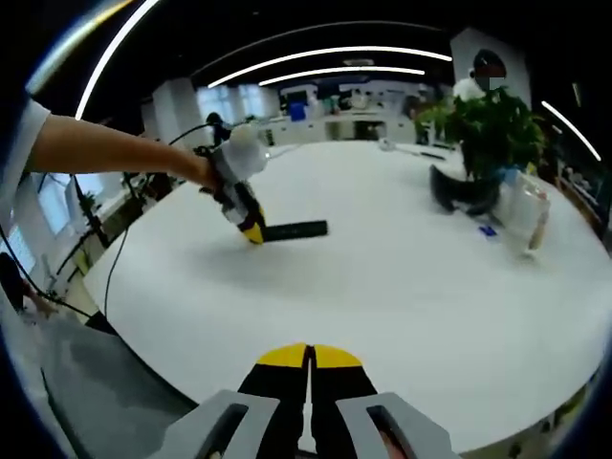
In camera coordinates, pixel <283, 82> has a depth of 3.720 meters.
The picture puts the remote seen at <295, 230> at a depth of 0.363 meters.
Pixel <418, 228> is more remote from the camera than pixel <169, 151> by 0.117 meters.
